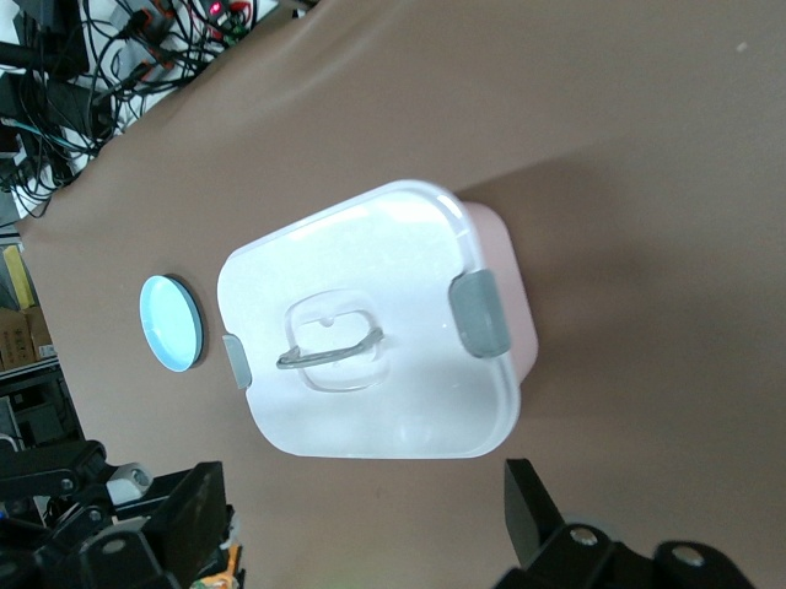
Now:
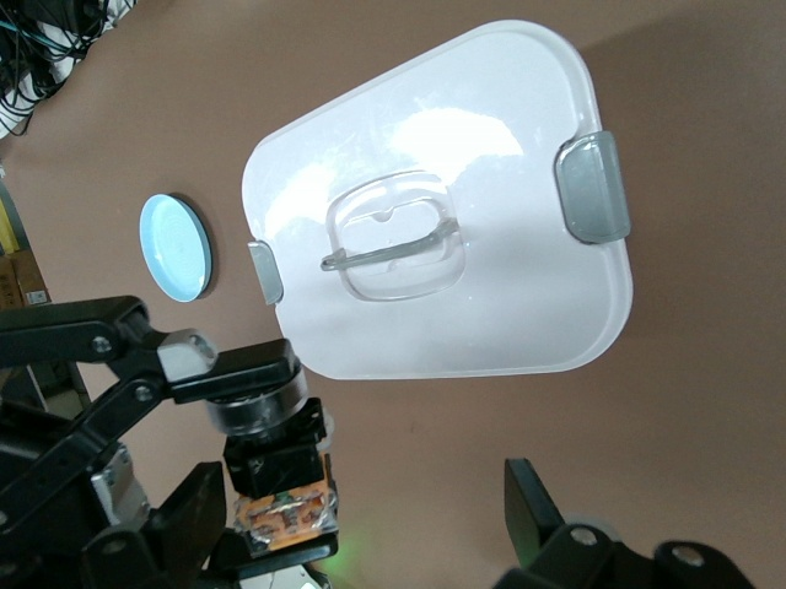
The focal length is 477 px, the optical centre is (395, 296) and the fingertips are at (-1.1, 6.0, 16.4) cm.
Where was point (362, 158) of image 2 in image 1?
[309, 275]
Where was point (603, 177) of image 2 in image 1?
[485, 306]
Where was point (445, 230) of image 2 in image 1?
[372, 339]
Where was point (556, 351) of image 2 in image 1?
[464, 441]
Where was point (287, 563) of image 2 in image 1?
out of view
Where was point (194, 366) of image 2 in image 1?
[132, 494]
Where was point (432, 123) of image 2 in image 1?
[359, 253]
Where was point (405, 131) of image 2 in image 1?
[340, 258]
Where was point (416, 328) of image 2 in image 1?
[358, 415]
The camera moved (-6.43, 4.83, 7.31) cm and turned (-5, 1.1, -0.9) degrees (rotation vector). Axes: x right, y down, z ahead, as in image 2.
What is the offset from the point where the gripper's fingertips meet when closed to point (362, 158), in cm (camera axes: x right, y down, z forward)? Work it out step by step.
Match in image 1: (309, 275)
Lens distortion: small
With the camera's turn undone = (309, 275) rotated by (5, -1.1, 0.9) degrees = (299, 231)
Disparity in y = 231 - 158 = 73 px
Pixels from centre = 231 - 296 = -65 px
Depth = (focal length · move down - pixels from centre · move ahead) / disparity = (477 · 4.83 - (-65) · 7.31) / 73 = (2303.91 - (-475.15)) / 73 = 2779.06 / 73 = 38.1 cm
Right of the camera = (x - centre x) · depth / focal length = (362 - 395) · 38.1 / 477 = -2.6 cm
Down from the camera = (y - centre y) · depth / focal length = (158 - 296) · 38.1 / 477 = -11.0 cm
Offset = (right, down, depth) - fingertips = (-2.6, -11.0, 38.1) - (-1.1, 6.0, 16.4) = (-1.5, -17.0, 21.7) cm
Between the fingers? no
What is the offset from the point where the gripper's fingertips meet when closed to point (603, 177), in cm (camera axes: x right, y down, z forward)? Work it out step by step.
Match in image 1: (485, 306)
Lens distortion: small
With the camera's turn undone = (485, 306) rotated by (5, -1.1, 0.9) degrees = (476, 266)
Disparity in x = 476 - 603 = -127 px
Pixels from centre = 476 - 395 = 81 px
Depth = (focal length · move right - pixels from centre · move ahead) / disparity = (477 · (-6.43) - 81 · 7.31) / (-127) = (-3067.11 - 592.11) / (-127) = -3659.22 / (-127) = 28.8 cm
Right of the camera ≈ 12.7 cm
Down from the camera ≈ -7.3 cm
Offset = (right, down, depth) - fingertips = (12.7, -7.3, 28.8) - (-1.1, 6.0, 16.4) = (13.8, -13.3, 12.4) cm
Between the fingers? no
